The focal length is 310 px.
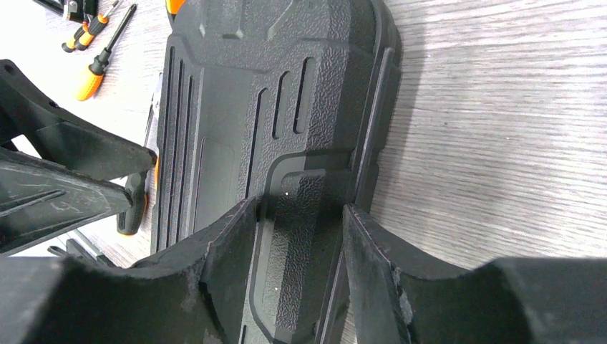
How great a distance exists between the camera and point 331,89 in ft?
0.40

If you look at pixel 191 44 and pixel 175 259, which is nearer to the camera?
pixel 175 259

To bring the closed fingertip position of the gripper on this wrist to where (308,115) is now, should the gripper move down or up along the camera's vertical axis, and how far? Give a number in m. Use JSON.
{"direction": "up", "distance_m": 0.040}

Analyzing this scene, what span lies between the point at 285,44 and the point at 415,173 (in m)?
0.10

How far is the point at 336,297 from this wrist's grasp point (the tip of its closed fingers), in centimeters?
5.0

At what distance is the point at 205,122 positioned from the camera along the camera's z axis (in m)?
0.17

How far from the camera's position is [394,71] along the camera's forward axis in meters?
0.14

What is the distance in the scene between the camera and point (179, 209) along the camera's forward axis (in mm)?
196

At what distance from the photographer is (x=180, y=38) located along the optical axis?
182mm

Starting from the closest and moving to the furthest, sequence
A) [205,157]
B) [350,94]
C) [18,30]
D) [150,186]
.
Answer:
[350,94] → [205,157] → [150,186] → [18,30]

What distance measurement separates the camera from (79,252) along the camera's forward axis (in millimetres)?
506

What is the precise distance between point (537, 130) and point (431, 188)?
5.3 cm

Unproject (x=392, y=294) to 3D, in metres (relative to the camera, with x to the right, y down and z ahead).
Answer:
(0.019, 0.026, 0.066)

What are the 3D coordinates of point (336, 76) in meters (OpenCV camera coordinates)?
(0.012, -0.038, 0.121)

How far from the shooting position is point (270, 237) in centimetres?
14.3

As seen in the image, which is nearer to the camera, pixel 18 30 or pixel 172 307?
pixel 172 307

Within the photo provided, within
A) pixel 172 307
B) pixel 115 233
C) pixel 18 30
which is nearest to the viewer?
pixel 172 307

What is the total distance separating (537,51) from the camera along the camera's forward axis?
0.433 ft

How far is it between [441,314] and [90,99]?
0.56m

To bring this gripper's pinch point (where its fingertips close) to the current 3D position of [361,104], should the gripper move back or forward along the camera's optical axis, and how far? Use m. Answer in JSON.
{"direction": "back", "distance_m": 0.019}

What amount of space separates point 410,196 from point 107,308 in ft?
0.51

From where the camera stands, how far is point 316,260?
0.14 meters

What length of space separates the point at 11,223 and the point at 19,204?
1.5 centimetres

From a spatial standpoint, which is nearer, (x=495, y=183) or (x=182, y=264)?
(x=182, y=264)

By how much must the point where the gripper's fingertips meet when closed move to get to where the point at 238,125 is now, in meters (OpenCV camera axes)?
(-0.030, -0.041, 0.004)

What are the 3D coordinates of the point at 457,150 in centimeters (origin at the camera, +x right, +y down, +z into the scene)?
(7.6, -1.1, 15.5)

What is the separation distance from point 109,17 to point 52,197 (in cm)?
33.1
